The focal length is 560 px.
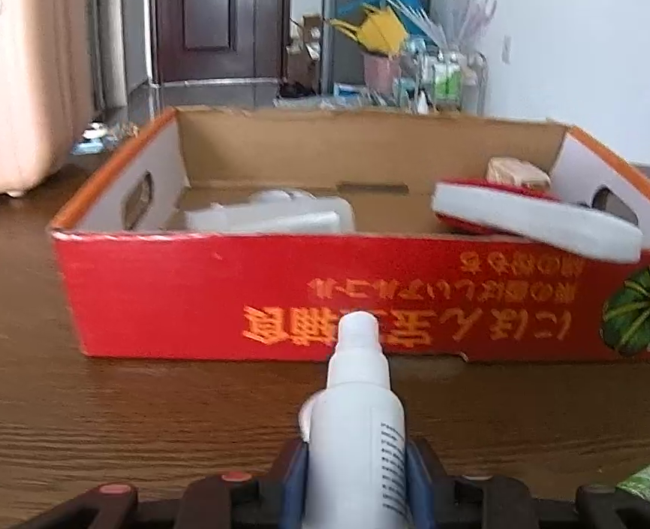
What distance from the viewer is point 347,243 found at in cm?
22.7

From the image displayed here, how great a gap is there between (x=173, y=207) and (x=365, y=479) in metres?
0.33

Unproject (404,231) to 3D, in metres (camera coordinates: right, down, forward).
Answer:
(0.056, -0.024, 0.393)

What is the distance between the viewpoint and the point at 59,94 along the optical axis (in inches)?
17.13

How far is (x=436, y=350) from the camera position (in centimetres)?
26.0

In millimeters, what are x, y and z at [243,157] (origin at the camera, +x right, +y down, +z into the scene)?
(-66, -86, 443)

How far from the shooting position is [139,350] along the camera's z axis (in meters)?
0.26

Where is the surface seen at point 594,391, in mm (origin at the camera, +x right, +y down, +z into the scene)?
(132, 61, 248)

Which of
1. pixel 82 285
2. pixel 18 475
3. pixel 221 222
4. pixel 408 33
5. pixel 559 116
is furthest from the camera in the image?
pixel 408 33

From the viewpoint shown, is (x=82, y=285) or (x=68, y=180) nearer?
(x=82, y=285)

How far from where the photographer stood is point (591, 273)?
0.771 feet

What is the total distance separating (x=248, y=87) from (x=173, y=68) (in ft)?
2.44

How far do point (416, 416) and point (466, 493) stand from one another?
0.14 m

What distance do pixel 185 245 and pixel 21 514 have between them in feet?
0.42

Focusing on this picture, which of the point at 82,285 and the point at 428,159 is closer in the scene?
the point at 82,285

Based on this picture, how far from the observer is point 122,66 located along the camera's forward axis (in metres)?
3.67

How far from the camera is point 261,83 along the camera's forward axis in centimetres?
445.6

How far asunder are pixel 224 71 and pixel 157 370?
15.243 ft

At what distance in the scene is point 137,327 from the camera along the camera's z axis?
0.25m

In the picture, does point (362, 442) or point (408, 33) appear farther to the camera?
point (408, 33)

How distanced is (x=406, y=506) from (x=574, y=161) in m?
0.36

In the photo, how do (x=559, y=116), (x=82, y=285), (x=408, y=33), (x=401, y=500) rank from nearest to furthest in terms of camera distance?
(x=401, y=500), (x=82, y=285), (x=559, y=116), (x=408, y=33)

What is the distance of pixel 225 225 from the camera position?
274 mm
